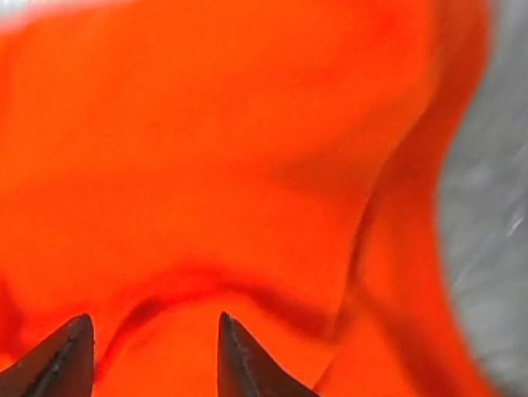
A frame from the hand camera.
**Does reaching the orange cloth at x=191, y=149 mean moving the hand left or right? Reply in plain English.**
Going by the photo, right.

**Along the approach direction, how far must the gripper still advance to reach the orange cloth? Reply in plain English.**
86 mm from the fingertips.

